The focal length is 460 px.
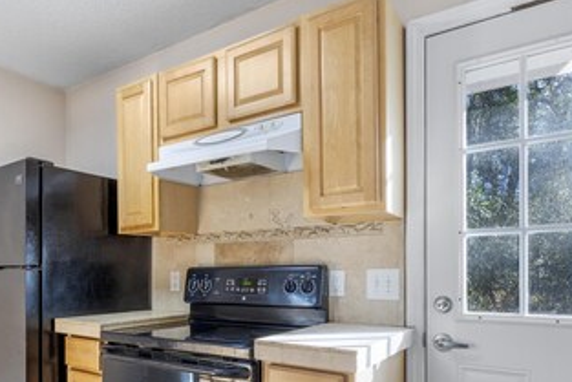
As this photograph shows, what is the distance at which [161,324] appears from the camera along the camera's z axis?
204cm

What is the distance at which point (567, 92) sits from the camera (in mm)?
1800

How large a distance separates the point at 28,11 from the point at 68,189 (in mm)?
929

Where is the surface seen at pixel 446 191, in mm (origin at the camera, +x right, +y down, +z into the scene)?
(591, 22, 1907)

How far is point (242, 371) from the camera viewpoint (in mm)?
1436

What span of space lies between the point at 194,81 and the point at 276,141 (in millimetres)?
600

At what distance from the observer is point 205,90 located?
2166 mm

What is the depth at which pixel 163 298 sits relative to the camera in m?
2.55

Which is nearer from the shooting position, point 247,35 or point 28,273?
point 28,273

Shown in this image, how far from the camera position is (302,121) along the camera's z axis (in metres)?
1.92

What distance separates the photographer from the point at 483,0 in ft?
6.41

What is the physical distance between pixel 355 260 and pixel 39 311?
1469 millimetres

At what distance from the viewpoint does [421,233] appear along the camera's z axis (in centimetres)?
191

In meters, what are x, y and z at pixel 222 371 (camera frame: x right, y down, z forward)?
(-0.22, 0.62, 1.47)

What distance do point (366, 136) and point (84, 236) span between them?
1.45 meters

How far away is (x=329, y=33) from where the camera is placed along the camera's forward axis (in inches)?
75.1

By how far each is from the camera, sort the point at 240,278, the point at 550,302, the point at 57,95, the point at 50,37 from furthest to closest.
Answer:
1. the point at 57,95
2. the point at 50,37
3. the point at 240,278
4. the point at 550,302

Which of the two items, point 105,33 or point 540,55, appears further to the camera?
point 105,33

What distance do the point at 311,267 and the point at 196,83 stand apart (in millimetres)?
1003

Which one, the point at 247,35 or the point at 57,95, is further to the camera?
the point at 57,95

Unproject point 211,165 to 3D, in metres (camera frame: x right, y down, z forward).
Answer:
(-0.35, -0.10, 2.07)

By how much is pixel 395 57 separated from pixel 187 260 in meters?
1.41

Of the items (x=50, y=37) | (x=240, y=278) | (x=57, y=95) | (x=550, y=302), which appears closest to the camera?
(x=550, y=302)
